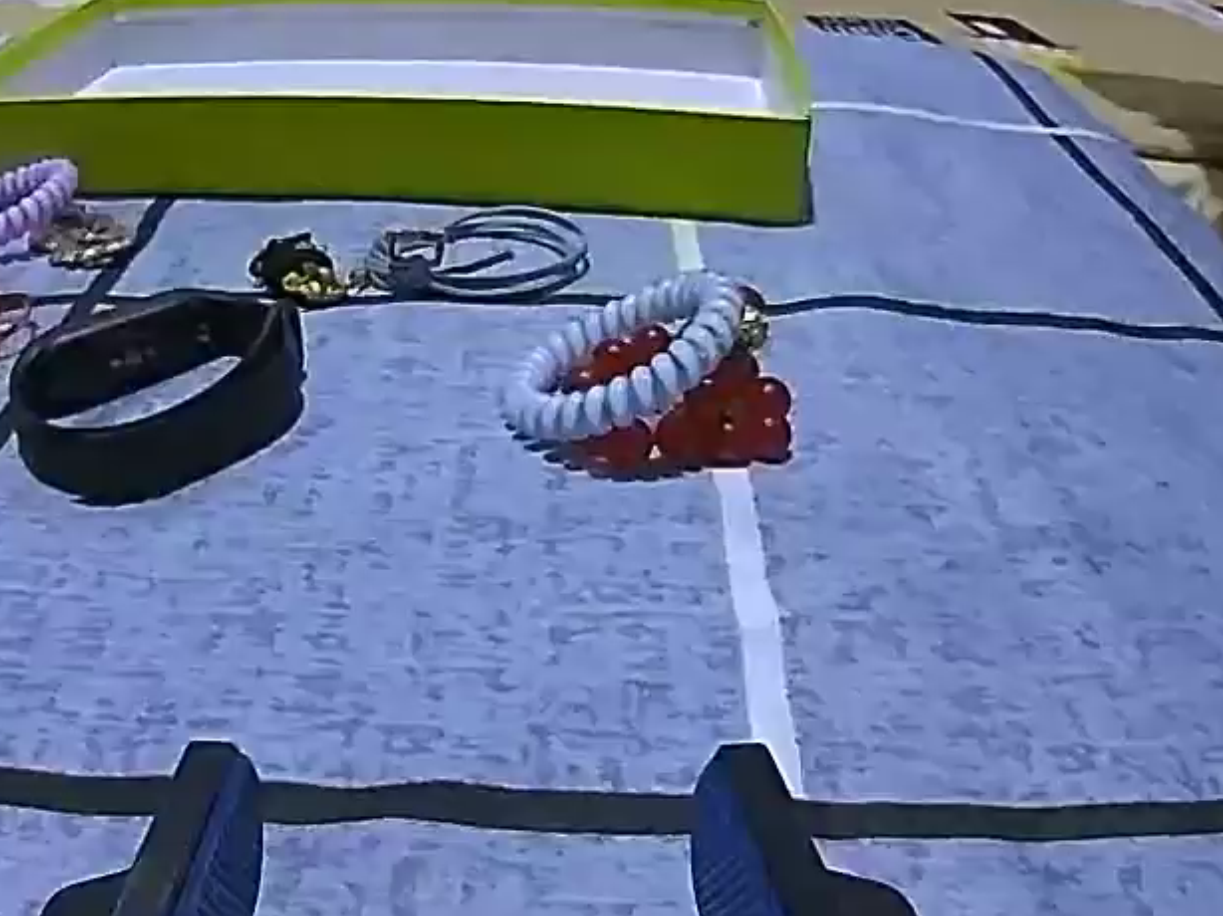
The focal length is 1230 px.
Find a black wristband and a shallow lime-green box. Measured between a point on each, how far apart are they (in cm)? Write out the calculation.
Black wristband: at (94, 363), depth ≈ 26.5 cm
Shallow lime-green box: at (580, 56), depth ≈ 47.2 cm
Offset in the image plane ≈ 19.2 cm
Depth offset = 47.2 - 26.5 = 20.7 cm
Total distance = √(offset in the image plane² + depth offset²) = √(19.2² + 20.7²) = 28.2 cm
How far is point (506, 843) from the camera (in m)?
0.164
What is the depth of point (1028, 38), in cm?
84.1
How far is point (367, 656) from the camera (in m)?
0.197
